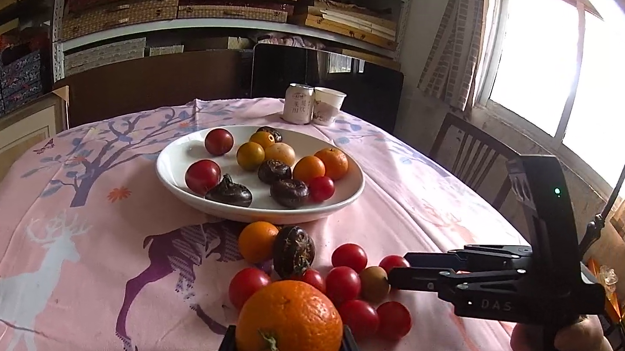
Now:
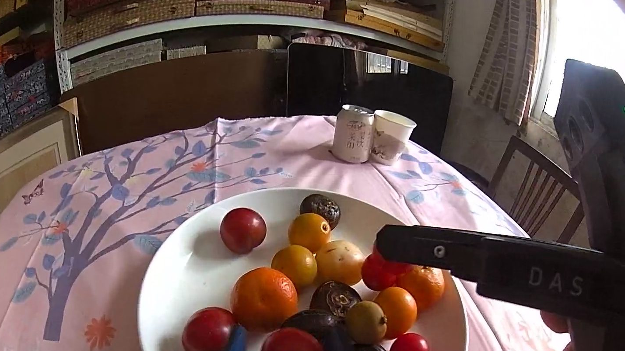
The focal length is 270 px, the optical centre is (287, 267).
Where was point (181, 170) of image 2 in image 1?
[171, 127]
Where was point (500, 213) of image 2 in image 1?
[417, 154]
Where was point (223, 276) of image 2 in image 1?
hidden
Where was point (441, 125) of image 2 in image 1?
[392, 116]
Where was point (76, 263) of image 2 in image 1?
[97, 170]
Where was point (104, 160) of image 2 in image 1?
[107, 123]
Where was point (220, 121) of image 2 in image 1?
[198, 101]
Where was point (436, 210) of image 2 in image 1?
[358, 148]
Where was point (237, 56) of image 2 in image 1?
[210, 54]
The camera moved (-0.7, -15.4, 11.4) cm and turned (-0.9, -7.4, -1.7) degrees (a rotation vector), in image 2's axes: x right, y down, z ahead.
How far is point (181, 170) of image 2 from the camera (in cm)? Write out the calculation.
In image 1: (171, 127)
Lens distortion: too large to triangulate
Estimated depth ~ 36.8 cm
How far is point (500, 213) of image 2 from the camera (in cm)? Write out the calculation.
In image 1: (417, 154)
Lens distortion: too large to triangulate
Estimated depth ~ 34.2 cm
